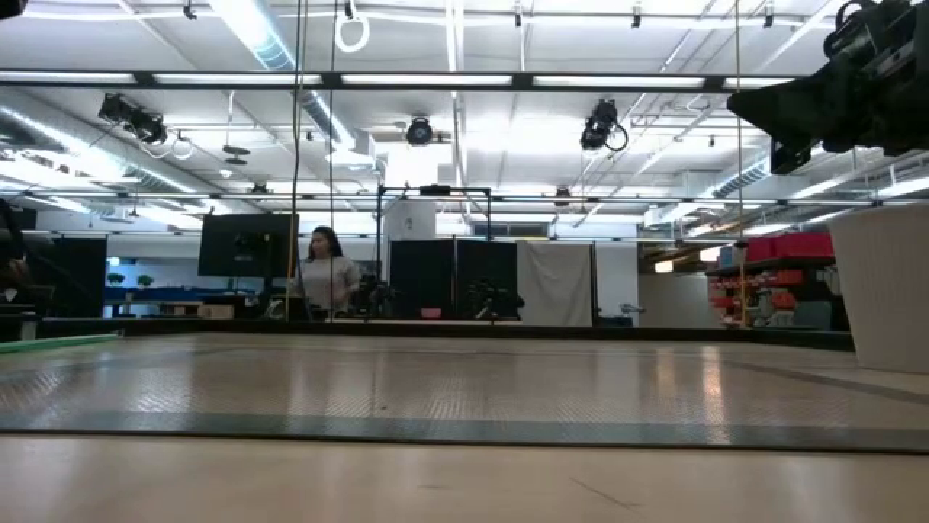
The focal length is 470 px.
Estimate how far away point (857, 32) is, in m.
0.391
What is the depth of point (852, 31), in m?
0.395
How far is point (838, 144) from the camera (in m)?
0.405
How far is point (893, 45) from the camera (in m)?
0.370
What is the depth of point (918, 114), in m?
0.363
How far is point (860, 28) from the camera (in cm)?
38.7
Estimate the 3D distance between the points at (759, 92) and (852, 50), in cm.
9.0
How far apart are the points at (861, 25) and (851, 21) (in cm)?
1.2
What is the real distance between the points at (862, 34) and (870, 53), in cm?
1.7
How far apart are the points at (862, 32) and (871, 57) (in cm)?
2.2
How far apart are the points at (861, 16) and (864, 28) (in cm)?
1.0
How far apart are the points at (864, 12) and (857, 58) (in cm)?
3.5
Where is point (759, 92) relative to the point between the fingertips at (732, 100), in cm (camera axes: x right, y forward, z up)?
1.6, -1.2, 0.3
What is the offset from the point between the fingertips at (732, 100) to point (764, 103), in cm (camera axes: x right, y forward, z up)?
1.8, -1.5, -0.7
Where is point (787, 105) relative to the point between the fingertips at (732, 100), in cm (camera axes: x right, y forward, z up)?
3.3, -2.1, -1.1
